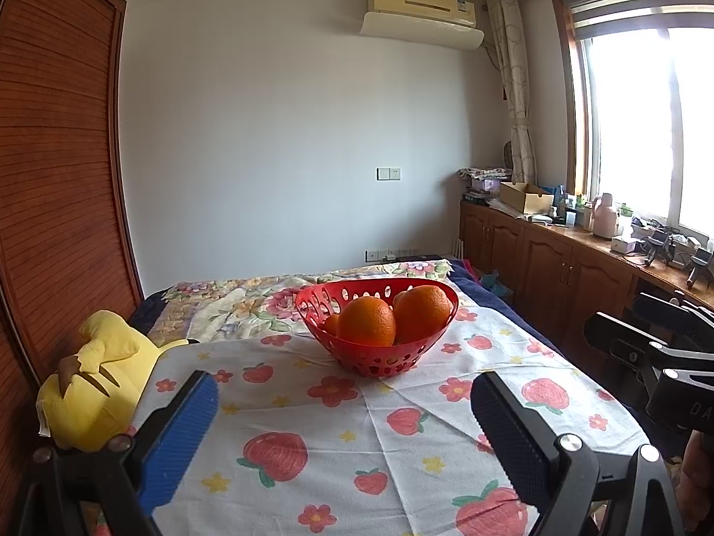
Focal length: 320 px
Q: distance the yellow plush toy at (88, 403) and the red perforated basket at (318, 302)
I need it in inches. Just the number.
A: 19.3
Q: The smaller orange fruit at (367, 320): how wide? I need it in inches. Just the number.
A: 2.9
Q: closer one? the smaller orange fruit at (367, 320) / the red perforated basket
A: smaller orange fruit
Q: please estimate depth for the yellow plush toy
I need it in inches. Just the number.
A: 16.8
